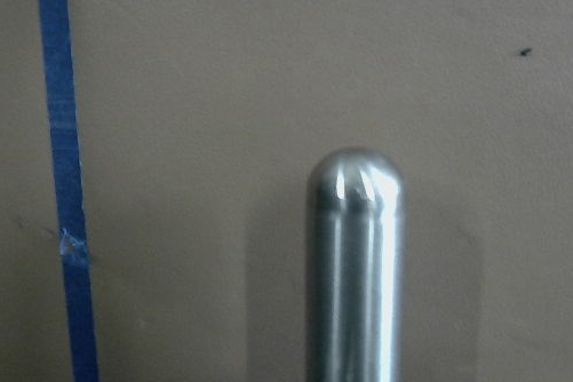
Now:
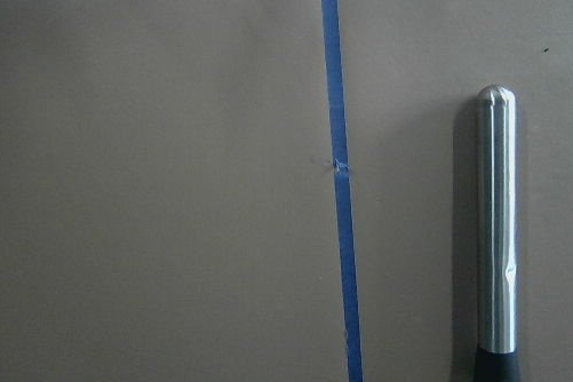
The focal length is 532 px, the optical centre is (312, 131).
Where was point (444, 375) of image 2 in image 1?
out of view
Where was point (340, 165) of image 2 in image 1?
[71, 241]
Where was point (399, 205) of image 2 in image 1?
[183, 336]
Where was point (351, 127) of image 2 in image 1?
[92, 173]
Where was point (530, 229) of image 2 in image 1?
out of view
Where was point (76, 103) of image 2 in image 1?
out of view
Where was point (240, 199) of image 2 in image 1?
out of view
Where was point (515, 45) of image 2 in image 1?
[449, 33]
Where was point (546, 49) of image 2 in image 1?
[524, 51]
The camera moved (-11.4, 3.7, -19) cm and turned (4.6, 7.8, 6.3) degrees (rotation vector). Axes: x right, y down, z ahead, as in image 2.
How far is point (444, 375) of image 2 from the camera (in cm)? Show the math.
Same point in image 1: out of view, so can't triangulate
Depth by eye ≈ 36.8 cm
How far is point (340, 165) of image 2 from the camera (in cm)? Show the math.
Same point in image 1: (71, 241)
Lens distortion: small
Corrected for the turn = (71, 241) rotated by (-4.6, -7.8, -6.3) degrees = (-12, 329)
Disparity in x = -12 - 340 = -352 px
Pixels from centre = -12 - 312 = -324 px
Depth = (focal length × move right - pixels from centre × move ahead) / disparity = (532 × (-11.4) - (-324) × (-19)) / (-352) = (-6064.8 - 6156) / (-352) = -12220.8 / (-352) = 34.7 cm
